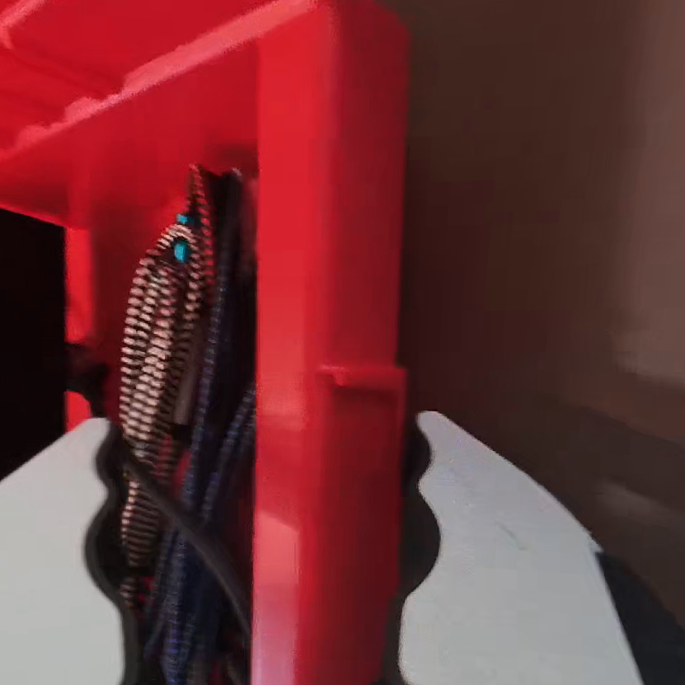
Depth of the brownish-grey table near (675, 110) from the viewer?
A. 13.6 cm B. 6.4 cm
A.
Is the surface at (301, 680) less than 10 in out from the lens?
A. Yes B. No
A.
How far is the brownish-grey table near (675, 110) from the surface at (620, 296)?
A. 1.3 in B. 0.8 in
A.
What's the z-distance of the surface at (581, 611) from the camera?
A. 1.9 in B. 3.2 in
B.
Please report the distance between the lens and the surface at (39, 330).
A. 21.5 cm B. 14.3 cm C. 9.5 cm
A.
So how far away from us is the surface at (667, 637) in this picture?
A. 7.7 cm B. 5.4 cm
A.
